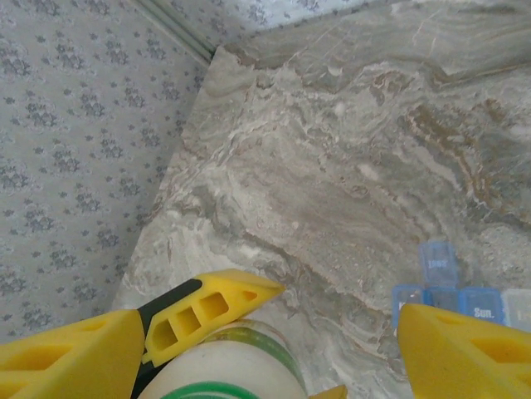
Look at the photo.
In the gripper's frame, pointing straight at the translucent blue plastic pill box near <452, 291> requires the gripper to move down.
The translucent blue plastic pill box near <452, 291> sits 10.0 in from the gripper's fingertips.
